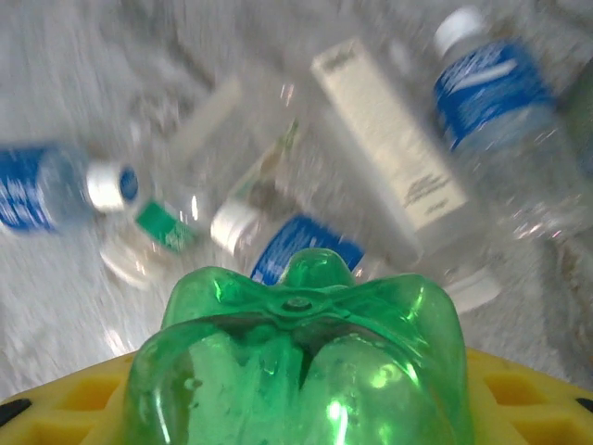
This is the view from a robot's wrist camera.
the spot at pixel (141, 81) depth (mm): 309
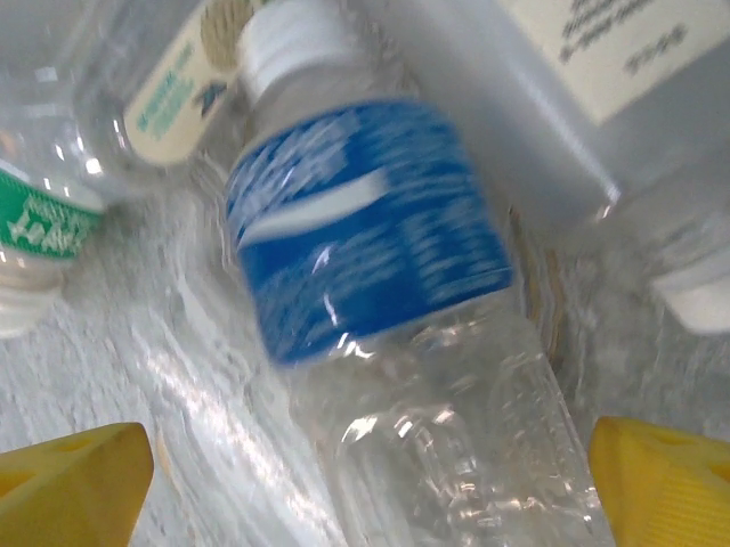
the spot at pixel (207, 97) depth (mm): 137
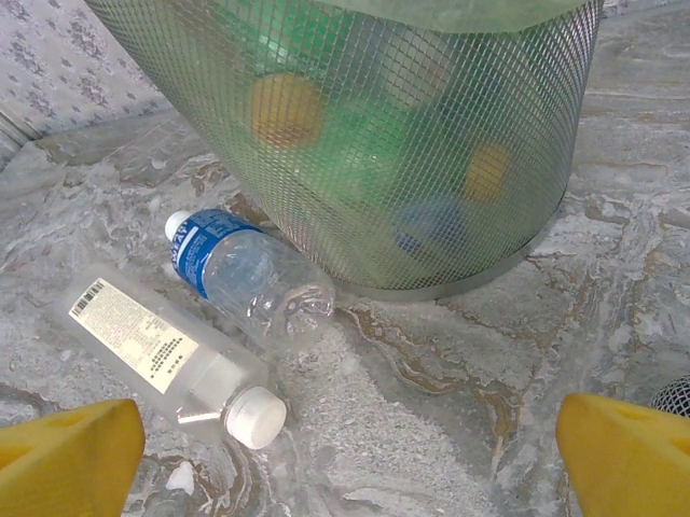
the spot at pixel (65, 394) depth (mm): 335
